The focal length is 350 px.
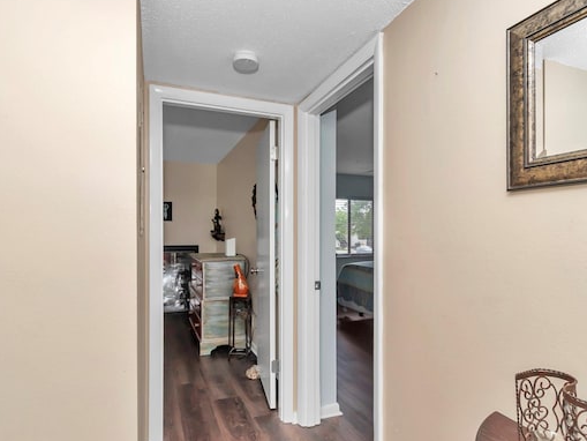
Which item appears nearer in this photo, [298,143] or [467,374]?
[467,374]

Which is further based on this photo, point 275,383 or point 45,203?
point 275,383

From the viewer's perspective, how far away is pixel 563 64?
2.97 feet

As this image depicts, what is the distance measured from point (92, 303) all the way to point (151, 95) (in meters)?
1.42

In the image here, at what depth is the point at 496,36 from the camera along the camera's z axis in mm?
1076

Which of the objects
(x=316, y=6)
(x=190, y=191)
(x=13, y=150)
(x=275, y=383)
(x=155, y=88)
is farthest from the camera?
(x=190, y=191)

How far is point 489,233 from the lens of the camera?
1091 mm

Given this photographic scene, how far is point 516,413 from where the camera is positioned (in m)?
0.99

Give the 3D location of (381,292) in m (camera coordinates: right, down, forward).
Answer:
(0.40, 0.33, 1.57)

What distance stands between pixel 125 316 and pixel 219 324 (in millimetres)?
2715

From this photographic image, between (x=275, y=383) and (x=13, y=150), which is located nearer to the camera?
(x=13, y=150)

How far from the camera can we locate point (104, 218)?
3.74 feet

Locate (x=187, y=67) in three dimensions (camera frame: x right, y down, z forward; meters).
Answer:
(-0.58, -0.83, 1.91)

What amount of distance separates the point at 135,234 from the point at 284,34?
110cm

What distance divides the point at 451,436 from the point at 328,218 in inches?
61.1

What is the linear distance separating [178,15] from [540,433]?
184cm

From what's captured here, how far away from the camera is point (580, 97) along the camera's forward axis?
2.85 ft

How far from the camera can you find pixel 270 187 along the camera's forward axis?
2.51 m

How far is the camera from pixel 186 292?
17.3 feet

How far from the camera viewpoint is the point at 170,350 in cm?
373

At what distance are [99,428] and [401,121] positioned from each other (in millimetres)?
1587

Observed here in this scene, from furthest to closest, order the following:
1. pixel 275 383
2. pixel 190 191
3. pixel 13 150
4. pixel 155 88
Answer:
1. pixel 190 191
2. pixel 275 383
3. pixel 155 88
4. pixel 13 150

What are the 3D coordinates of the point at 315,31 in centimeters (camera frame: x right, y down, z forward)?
(10, -84, 158)
